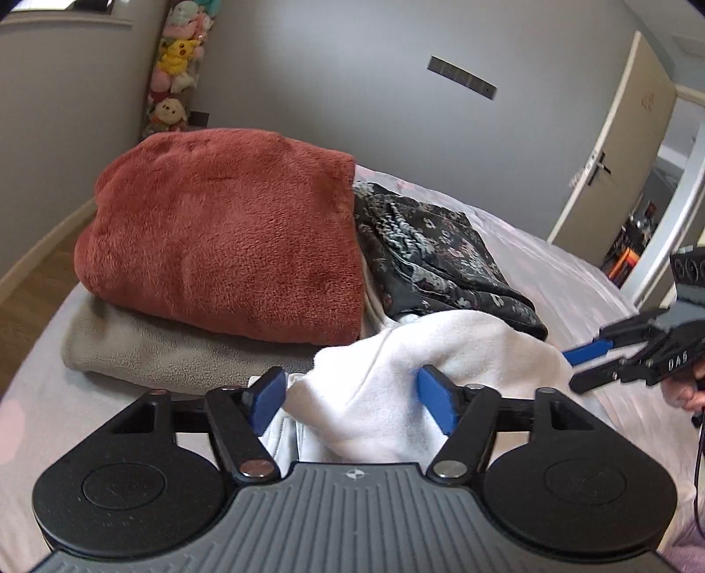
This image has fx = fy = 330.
[request] In this picture, how far from the camera is the point at (206,125)?
1: 717 mm
2: 1562 mm
[reply] 2
[request] In this picture, how far from the camera is the point at (129,284)?
1: 112 mm
2: 434 mm
3: 220 mm
[reply] 3
[request] In this picture, how far from the camera is the point at (201,101)?
1: 1462 mm
2: 2273 mm
[reply] 1
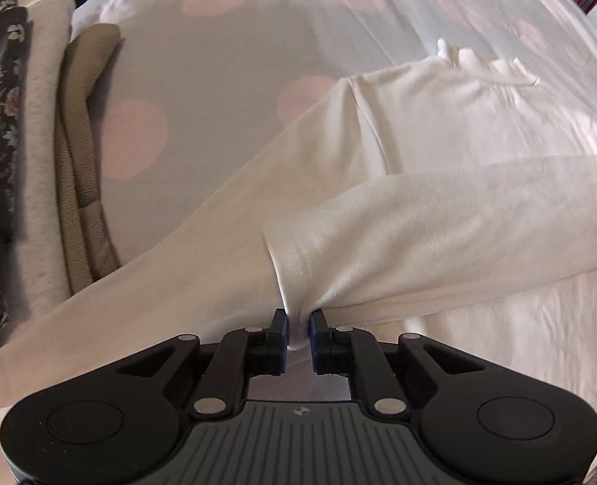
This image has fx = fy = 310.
[request] In this picture, how far from the camera is the point at (442,307)?
1: 380 mm
2: 192 mm
[reply] 2
[request] In this picture, how far from the camera is the point at (209,37)?
1: 220 mm
2: 136 mm
[reply] 1
[request] In this picture, how far from the camera is the point at (144,361)?
1: 41 mm
2: 79 mm
[reply] 2
